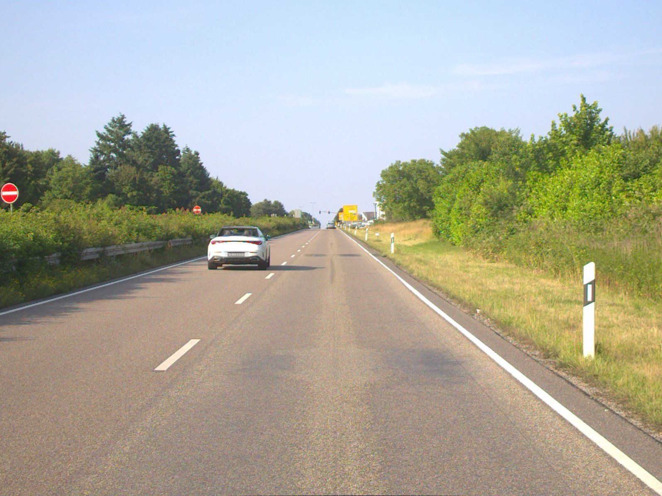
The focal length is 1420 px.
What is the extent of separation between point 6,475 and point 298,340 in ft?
33.0

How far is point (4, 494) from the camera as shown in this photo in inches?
315

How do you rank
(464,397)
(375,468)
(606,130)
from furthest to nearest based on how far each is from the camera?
(606,130), (464,397), (375,468)

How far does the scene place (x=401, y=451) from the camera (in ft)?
31.4

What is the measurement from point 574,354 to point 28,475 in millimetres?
8965

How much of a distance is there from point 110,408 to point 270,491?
3.88 m

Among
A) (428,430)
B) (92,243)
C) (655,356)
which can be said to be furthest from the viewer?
(92,243)

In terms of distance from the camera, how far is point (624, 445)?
983cm

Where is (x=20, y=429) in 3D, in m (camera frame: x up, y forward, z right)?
(-1.32, 10.42, -2.28)

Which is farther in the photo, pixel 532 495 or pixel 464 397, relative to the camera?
pixel 464 397

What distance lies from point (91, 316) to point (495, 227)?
42063 millimetres

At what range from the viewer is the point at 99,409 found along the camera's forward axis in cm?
1156

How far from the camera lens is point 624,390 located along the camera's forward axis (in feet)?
43.2

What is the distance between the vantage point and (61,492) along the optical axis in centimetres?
798

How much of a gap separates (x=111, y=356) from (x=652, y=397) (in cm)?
650

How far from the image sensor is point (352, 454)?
9439 millimetres

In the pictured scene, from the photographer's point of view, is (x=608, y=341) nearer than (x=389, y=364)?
No

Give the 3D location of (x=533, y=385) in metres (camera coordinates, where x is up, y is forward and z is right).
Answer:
(-1.30, 13.52, 1.93)

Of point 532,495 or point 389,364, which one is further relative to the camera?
point 389,364

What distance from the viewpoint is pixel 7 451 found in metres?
9.34

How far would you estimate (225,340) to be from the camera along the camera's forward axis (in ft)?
59.8

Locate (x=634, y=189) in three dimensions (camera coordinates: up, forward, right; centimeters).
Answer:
(209, 5104, 1094)

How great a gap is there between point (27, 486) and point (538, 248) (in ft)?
133
